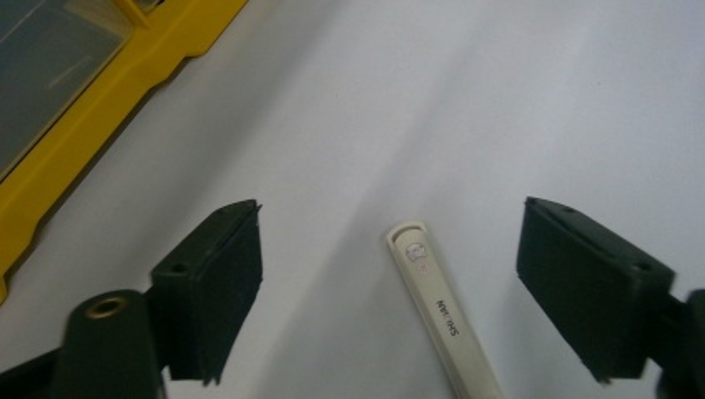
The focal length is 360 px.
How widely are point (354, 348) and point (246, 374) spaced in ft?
0.14

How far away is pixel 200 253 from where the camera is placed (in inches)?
2.76

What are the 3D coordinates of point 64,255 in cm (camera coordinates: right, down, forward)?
(-12.9, 2.5, 16.0)

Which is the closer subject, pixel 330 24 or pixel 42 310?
pixel 42 310

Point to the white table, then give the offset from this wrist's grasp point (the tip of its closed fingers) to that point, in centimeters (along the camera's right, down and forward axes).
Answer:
(499, 100), offset (5.4, -5.1, 4.3)

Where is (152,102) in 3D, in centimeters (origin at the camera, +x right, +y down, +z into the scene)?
(-10.3, -5.0, 18.4)

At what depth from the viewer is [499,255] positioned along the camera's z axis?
13.4 cm

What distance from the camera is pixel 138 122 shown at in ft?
0.59

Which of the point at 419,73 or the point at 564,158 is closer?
the point at 564,158

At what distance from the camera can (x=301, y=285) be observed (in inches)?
5.53

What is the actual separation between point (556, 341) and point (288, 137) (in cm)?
13.2

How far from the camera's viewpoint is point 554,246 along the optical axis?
3.24 inches

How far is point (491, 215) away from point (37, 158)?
7.34 inches

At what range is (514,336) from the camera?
4.88 inches

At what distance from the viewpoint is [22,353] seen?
0.15 metres

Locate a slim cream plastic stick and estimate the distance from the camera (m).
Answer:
[441, 316], 0.125 m

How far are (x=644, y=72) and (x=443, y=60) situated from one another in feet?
0.27

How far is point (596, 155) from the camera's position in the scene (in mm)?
142

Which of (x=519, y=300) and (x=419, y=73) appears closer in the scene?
(x=519, y=300)
